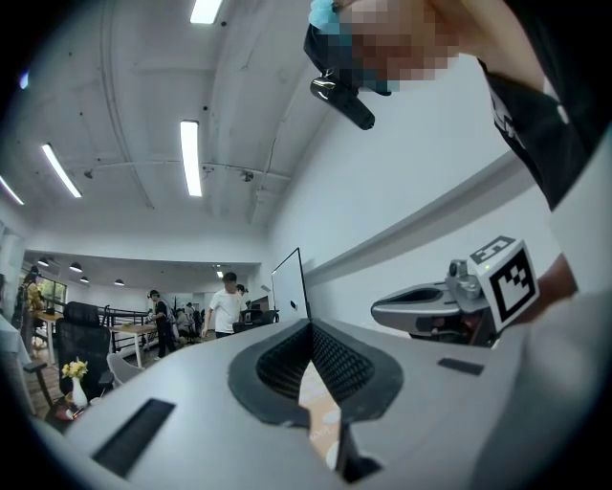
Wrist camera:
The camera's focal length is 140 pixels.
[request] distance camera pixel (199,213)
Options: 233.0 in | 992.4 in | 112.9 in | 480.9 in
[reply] 112.9 in
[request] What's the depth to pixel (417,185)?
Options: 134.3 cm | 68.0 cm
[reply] 68.0 cm
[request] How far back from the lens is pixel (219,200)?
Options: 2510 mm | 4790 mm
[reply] 2510 mm
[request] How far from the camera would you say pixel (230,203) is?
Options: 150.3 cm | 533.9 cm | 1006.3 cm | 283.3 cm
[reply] 283.3 cm
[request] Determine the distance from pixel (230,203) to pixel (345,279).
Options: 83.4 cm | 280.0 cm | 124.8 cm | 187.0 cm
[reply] 280.0 cm
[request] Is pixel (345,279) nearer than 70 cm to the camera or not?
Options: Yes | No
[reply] No
